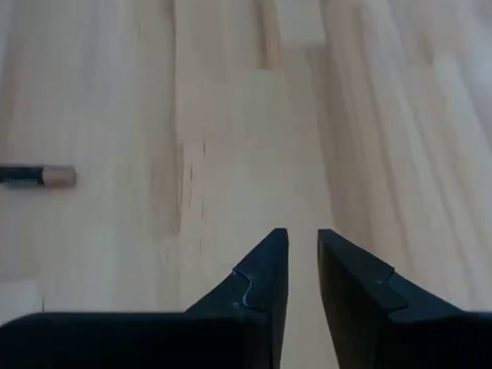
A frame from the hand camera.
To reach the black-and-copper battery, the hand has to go left.
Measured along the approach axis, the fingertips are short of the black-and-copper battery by 119mm.
